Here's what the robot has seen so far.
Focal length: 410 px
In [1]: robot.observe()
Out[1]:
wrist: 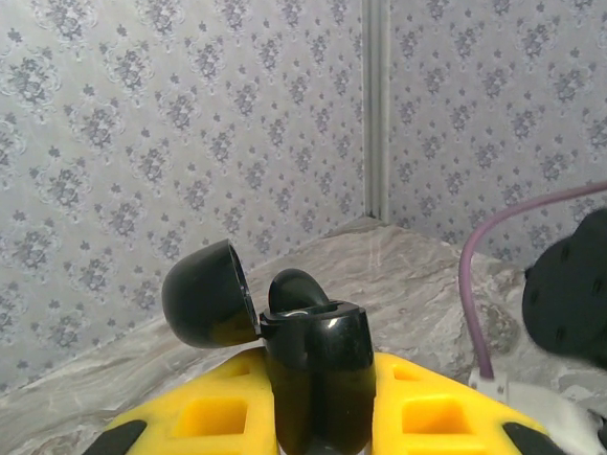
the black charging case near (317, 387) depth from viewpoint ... 7.0 centimeters
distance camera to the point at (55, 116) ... 50.3 centimeters
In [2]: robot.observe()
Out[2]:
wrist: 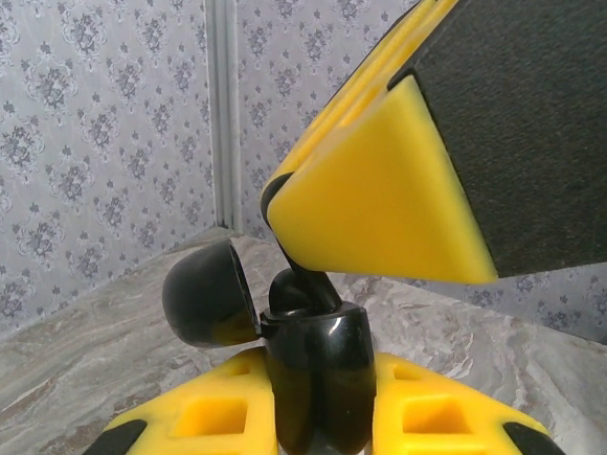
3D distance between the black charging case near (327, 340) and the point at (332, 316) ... 0.4 centimeters
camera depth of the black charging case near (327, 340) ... 7.2 centimeters
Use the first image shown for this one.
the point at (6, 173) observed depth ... 48.5 centimeters
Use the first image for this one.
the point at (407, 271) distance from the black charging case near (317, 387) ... 66.6 centimeters
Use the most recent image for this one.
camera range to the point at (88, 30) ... 55.9 centimeters
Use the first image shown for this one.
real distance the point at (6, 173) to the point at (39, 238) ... 8.8 centimeters
